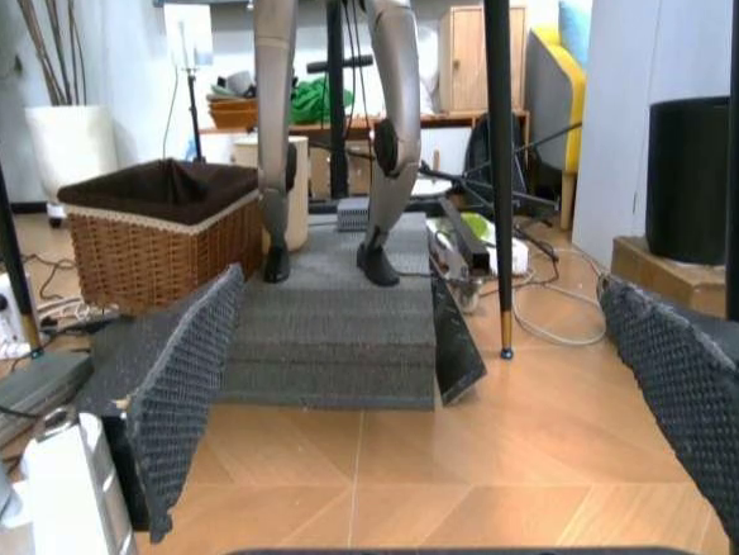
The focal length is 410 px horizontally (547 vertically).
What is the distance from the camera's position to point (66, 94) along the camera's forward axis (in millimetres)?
2241

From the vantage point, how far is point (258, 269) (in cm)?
121.7

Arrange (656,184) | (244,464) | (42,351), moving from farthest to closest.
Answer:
(42,351), (656,184), (244,464)

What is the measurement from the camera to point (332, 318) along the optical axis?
0.931 meters

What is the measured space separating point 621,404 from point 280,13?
927mm

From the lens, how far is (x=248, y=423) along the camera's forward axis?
32.63 inches

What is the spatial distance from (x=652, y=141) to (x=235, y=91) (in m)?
1.885

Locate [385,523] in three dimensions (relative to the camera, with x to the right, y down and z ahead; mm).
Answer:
(25, 279, 618)

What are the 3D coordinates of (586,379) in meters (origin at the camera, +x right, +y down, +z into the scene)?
(0.482, 0.169, 0.893)

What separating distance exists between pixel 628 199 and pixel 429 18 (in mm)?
1391

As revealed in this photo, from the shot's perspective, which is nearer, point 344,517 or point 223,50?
point 344,517

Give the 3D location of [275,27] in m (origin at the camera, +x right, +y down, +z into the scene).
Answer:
(-0.196, -0.392, 0.850)

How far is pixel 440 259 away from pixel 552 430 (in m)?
0.830

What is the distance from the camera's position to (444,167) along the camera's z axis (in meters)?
2.128

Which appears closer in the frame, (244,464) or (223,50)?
(244,464)

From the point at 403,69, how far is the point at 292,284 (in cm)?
50.4

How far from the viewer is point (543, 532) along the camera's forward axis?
58.8cm

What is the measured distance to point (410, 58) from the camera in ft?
2.876

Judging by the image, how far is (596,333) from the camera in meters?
1.061

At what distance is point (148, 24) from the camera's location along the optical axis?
231.7cm

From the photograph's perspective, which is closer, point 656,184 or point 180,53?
point 656,184

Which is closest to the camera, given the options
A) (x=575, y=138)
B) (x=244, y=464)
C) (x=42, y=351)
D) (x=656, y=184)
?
(x=244, y=464)

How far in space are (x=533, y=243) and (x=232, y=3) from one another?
6.139 ft
